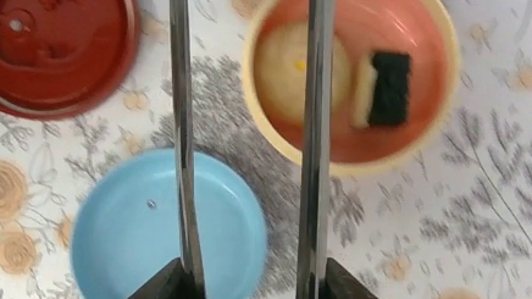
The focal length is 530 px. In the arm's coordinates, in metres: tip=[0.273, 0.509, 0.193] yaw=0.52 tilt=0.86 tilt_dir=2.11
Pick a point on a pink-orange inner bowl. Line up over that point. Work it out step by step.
Pink-orange inner bowl: at (382, 17)
Where the gripper would land: (263, 233)
Gap right in the image ≈ 0.072 m
Gap up in the image ≈ 0.127 m
Image right, in the arm's axes = (cos(yaw), sin(yaw)) = (cos(0.52), sin(0.52)) = (0.868, 0.497)
Image up, in the arm's axes = (-sin(yaw), cos(yaw)) = (-0.497, 0.868)
Move = gap right * image right + gap up * image up = 0.072 * (0.868, 0.497) + 0.127 * (-0.497, 0.868) = (-0.001, 0.146) m
New position = tip + move = (0.273, 0.509) + (-0.001, 0.146) = (0.272, 0.655) m
Distance to move = sqrt((-0.001)^2 + 0.146^2) = 0.146 m
Already lined up (within 0.02 m)? 0.146 >= 0.02, so no
